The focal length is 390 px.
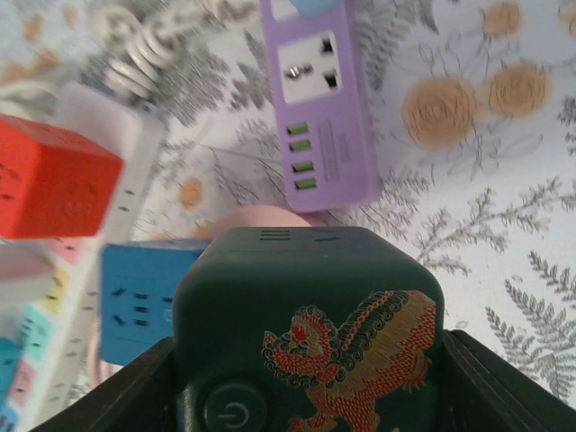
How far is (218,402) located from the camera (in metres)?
0.08

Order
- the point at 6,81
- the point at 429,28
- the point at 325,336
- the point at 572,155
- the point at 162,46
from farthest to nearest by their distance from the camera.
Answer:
1. the point at 6,81
2. the point at 162,46
3. the point at 429,28
4. the point at 572,155
5. the point at 325,336

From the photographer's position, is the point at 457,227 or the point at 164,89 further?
the point at 164,89

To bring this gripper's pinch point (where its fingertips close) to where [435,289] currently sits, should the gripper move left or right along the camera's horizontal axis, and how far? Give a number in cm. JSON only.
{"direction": "right", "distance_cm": 2.3}

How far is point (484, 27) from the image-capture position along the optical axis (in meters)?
0.21

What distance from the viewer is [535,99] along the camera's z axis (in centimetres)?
19.7

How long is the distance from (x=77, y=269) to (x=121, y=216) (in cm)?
4.9

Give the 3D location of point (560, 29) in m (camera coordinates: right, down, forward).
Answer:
(0.141, -0.097, 0.193)

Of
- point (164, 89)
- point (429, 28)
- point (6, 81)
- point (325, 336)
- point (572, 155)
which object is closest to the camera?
point (325, 336)

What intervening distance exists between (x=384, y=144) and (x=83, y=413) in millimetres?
204

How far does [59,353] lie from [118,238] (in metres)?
0.10

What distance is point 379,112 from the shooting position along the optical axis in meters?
0.23

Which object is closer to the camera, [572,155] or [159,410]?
[159,410]

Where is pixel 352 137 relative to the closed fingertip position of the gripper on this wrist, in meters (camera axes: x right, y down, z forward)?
(0.028, -0.077, 0.110)

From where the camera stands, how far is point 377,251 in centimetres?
8.9

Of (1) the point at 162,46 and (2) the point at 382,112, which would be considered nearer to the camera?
(2) the point at 382,112

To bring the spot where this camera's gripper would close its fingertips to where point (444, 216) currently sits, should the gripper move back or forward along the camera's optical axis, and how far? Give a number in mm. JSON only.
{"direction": "forward", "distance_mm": 120}

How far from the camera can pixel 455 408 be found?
2.89 inches

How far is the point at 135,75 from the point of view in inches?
10.70

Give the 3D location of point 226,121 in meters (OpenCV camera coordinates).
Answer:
(-0.042, -0.065, 0.271)

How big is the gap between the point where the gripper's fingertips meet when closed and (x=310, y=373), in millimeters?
18

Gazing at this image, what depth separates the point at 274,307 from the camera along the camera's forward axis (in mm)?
76

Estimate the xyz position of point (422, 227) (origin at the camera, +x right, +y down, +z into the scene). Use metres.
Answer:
(0.078, 0.006, 0.220)

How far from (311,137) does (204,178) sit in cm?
9.7

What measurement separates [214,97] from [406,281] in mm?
232

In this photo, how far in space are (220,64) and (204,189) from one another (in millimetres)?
88

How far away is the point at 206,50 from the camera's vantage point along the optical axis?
10.89 inches
